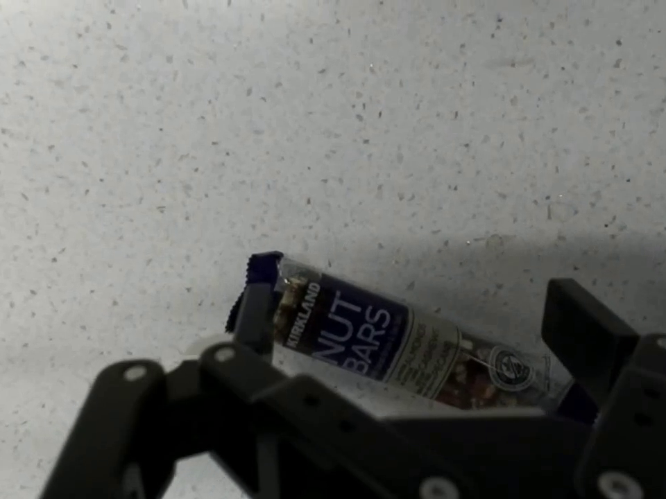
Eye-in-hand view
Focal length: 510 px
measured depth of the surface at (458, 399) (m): 0.22
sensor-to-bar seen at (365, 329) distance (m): 0.21
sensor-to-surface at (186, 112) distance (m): 0.21
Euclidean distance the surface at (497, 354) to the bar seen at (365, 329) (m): 0.06
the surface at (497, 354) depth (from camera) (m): 0.21
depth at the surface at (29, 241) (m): 0.22
